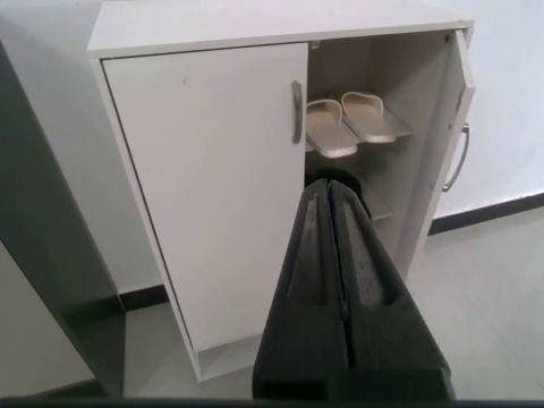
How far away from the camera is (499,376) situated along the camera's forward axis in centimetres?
100.1

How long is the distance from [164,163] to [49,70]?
0.319m

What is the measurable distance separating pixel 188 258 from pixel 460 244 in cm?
106.0

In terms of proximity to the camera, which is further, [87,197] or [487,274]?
[487,274]

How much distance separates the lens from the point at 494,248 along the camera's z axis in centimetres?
132.7

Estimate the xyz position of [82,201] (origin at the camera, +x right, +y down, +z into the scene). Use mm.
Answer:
(-436, -7, 875)

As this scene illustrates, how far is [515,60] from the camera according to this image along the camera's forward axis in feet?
3.378

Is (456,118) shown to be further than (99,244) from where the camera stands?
No

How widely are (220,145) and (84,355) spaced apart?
1.714ft

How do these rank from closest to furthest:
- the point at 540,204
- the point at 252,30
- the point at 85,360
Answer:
1. the point at 252,30
2. the point at 85,360
3. the point at 540,204

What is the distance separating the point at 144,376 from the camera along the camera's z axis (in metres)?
0.963

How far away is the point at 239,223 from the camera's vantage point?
2.447 ft

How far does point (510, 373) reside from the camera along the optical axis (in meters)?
1.009

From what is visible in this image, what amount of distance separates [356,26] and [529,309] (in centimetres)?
113.8

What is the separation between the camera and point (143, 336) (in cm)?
104.4

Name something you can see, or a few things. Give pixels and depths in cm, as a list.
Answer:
- white slippers (350, 119): 74.6 cm

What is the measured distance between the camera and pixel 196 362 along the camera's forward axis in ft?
3.081

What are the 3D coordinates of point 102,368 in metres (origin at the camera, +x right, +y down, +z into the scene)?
(-0.377, 0.368, 0.837)
